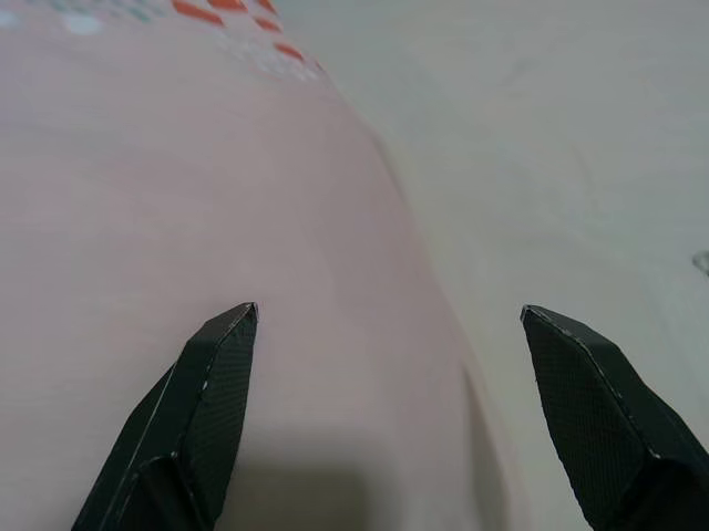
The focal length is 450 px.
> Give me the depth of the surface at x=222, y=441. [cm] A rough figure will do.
8 cm
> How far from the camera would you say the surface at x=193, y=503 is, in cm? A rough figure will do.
7 cm
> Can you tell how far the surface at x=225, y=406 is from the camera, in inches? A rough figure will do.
3 in
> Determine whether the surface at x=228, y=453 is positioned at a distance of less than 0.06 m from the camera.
no
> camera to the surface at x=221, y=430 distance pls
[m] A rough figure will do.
0.08 m
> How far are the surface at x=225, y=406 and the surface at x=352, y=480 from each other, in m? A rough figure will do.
0.05 m
